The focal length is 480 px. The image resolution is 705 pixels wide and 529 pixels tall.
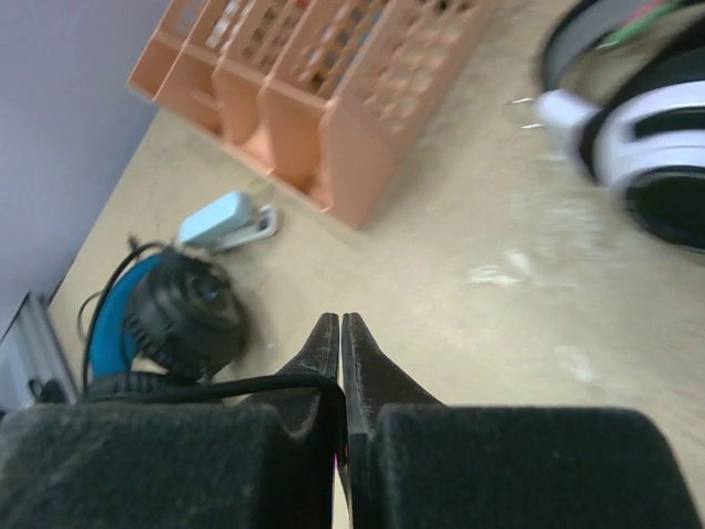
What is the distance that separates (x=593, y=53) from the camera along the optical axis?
1.032 ft

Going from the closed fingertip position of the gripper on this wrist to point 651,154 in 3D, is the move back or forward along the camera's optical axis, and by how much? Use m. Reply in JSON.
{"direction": "forward", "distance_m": 0.053}

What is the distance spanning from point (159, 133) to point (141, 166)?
0.165 ft

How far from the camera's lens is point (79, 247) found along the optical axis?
2.434 ft

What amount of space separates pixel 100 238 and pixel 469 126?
0.528 metres

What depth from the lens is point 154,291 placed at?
1.189 feet

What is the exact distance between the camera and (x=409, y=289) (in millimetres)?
348

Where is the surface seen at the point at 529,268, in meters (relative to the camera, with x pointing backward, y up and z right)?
(-0.302, -0.002, 0.111)

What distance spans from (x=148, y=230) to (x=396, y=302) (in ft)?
1.220

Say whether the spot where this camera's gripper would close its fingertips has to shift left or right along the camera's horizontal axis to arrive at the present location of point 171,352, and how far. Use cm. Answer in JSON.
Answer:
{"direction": "left", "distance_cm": 13.3}

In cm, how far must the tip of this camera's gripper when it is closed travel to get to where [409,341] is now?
19.5

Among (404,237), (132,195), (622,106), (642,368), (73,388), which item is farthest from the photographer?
(132,195)

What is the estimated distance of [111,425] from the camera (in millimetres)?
33

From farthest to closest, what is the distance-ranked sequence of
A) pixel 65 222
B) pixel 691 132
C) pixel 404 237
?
pixel 65 222 → pixel 404 237 → pixel 691 132

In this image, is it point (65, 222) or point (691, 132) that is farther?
point (65, 222)

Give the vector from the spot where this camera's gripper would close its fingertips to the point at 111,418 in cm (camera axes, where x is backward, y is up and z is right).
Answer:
(11.6, 0.7, -1.3)

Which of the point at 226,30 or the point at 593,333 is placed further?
the point at 226,30

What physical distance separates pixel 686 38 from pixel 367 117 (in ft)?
0.612

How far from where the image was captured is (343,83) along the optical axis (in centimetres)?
31.7

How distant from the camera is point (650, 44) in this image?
29.7 cm

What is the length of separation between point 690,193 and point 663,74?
51 millimetres

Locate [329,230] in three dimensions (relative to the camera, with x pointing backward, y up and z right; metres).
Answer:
(-0.409, 0.029, -0.019)

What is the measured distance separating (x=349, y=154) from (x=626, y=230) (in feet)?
0.603

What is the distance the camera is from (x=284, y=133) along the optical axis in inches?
15.69

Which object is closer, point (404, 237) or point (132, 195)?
point (404, 237)

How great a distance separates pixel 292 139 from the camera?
15.94 inches

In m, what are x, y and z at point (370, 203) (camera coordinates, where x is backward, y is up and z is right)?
(-0.384, 0.049, 0.014)
